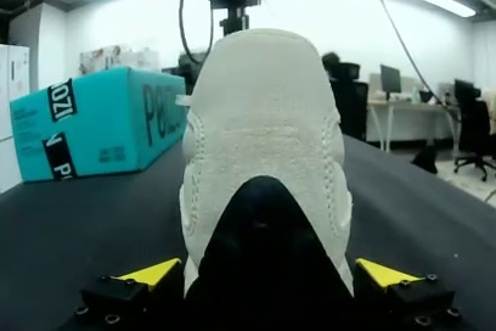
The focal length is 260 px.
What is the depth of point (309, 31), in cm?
300.2
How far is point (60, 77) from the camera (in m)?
2.58
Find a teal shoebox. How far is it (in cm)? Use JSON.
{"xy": [105, 122], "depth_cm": 31.6}
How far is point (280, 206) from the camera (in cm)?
8.0
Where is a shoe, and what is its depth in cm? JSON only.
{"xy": [261, 116], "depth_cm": 8.9}
